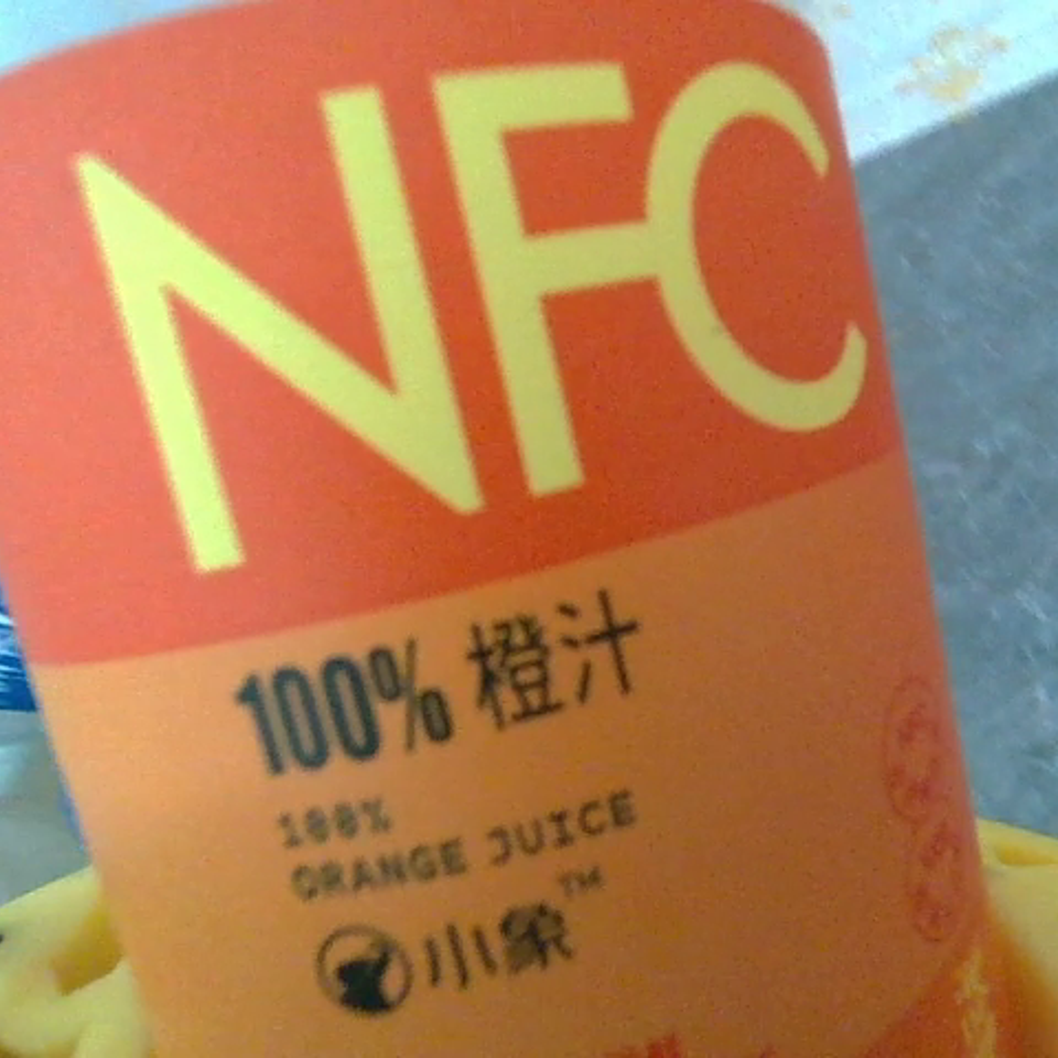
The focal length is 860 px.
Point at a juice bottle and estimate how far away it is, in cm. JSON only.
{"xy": [466, 554], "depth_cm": 4.9}
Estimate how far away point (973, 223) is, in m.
0.48
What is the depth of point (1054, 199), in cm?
46.3
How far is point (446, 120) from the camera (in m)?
0.05
